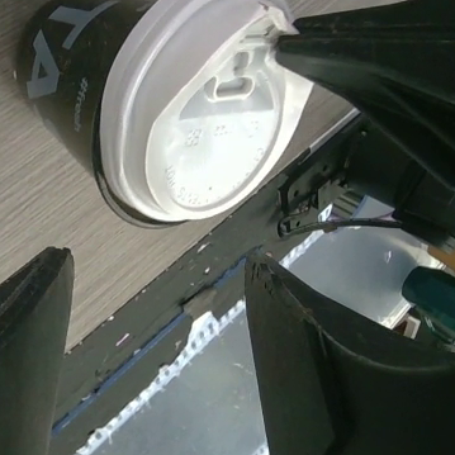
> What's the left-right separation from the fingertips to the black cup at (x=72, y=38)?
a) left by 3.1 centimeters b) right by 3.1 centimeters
a
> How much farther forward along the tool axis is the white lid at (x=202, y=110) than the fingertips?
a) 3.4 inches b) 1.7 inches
b
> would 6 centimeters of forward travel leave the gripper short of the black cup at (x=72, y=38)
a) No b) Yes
b
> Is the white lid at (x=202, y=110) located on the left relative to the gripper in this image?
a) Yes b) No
b
